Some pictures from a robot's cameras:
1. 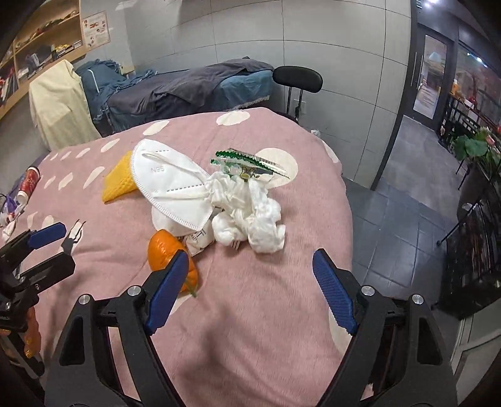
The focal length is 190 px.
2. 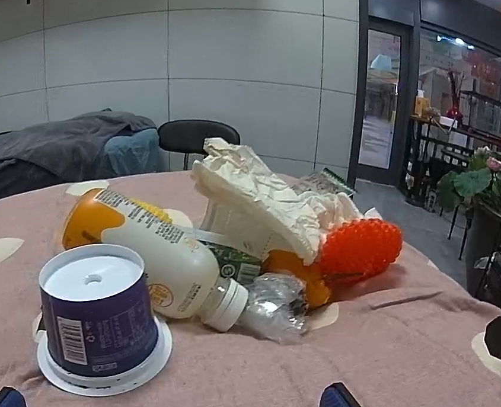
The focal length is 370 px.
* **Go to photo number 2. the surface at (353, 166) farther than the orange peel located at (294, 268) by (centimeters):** 111.6
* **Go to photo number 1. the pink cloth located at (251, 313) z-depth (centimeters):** 13.4
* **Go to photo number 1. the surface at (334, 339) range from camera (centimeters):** 11.3
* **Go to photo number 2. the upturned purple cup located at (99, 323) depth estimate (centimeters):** 17.3
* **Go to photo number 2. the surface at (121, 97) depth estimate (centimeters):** 144.1
